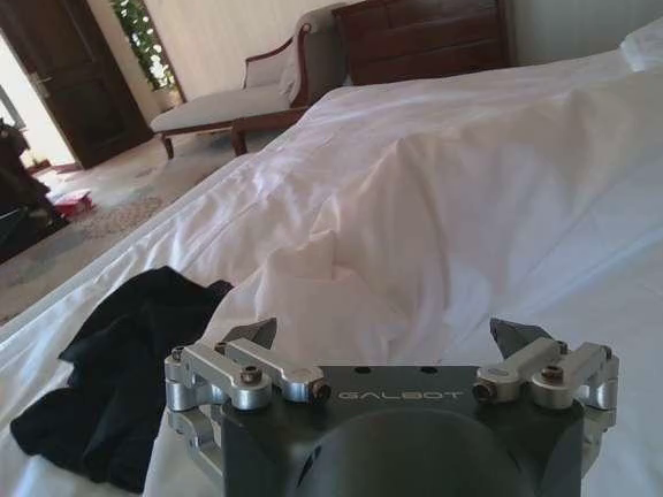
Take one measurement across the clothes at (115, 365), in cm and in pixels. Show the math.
Real size ≈ 26.9 cm
Opposite edges: (70, 471), (158, 269)
Apparent size = √((158 − 70)² + (471 − 269)²) = 220 px
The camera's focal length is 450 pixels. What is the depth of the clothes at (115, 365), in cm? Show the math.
Distance from the camera = focal length × real size ÷ apparent size = 450 × 26.9 ÷ 220 = 55.0 cm
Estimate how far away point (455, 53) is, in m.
2.981
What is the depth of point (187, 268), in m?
0.843
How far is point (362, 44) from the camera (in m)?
3.180
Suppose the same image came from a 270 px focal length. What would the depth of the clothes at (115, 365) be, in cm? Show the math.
Distance from the camera = focal length × real size ÷ apparent size = 270 × 26.9 ÷ 220 = 33.0 cm
